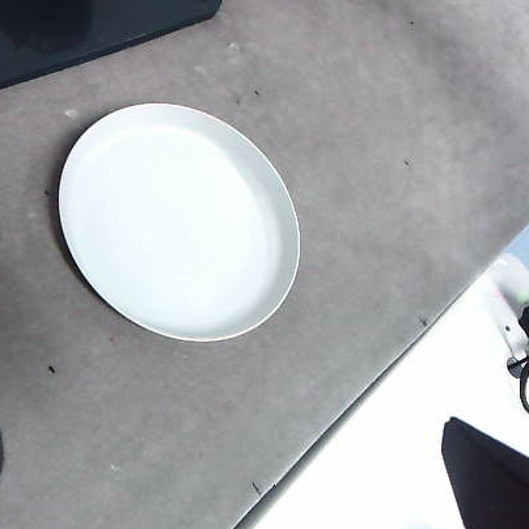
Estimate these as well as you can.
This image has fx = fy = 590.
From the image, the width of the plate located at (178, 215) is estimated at 18.9 cm.
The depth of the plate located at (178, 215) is 44.7 cm.
